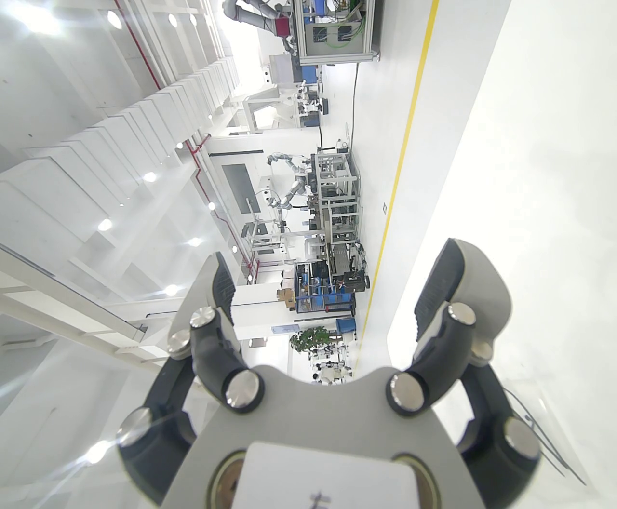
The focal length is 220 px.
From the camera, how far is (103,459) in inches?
147.80

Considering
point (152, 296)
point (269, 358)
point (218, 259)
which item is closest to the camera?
point (218, 259)

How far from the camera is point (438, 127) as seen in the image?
5.044 feet

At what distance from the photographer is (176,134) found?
4132mm

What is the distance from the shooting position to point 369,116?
303.8 centimetres

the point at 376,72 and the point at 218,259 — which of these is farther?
the point at 376,72

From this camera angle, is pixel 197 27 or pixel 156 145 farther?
pixel 197 27

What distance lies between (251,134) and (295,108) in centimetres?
140.1

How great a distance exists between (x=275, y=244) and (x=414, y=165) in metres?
3.68

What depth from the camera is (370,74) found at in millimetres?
2848

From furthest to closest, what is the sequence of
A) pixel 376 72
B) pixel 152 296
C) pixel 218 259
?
pixel 152 296
pixel 376 72
pixel 218 259

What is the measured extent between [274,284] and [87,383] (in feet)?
12.61

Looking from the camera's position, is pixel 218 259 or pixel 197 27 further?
pixel 197 27

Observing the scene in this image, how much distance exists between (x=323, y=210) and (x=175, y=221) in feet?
12.13

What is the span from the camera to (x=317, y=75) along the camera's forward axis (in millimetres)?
5902

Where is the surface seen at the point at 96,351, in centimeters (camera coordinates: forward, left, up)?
(399.7, 430.1, -211.0)

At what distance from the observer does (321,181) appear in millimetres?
4065

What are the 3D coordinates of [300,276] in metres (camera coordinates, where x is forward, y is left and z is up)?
(5.623, 0.694, -1.001)

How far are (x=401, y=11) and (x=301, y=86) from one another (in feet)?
14.64

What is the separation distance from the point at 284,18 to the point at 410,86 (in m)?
1.71

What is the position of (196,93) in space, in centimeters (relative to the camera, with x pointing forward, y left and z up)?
(452.0, 274.5, 305.1)

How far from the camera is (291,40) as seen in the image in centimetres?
260.7

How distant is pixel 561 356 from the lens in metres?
0.21
